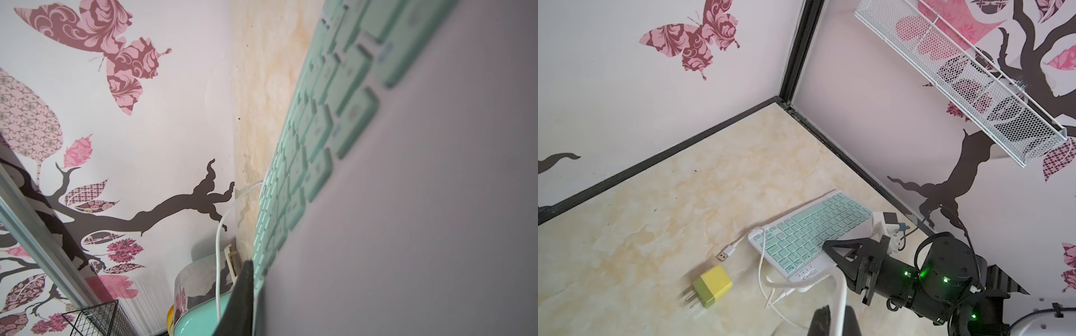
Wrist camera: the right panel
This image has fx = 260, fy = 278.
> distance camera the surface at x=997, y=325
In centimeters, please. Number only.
28.7
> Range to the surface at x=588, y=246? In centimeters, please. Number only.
40.2
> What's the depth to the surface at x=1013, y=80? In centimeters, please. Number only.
44.8
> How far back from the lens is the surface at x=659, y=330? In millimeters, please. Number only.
369
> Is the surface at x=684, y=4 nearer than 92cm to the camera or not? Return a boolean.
True
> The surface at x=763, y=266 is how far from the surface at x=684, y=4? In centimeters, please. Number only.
40.9
